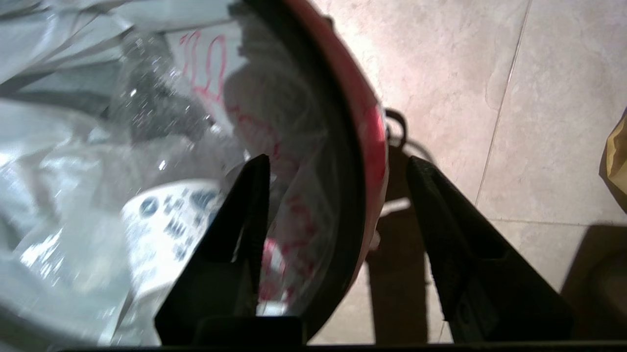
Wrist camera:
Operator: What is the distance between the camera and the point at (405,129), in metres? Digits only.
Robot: 0.416
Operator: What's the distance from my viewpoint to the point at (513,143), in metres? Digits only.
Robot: 0.422
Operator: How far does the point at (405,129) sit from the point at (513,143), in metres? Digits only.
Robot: 0.150
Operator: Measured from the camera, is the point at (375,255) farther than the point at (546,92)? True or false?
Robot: true
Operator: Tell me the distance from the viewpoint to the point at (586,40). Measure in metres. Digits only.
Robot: 0.376
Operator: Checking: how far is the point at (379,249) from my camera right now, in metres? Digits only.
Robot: 0.481
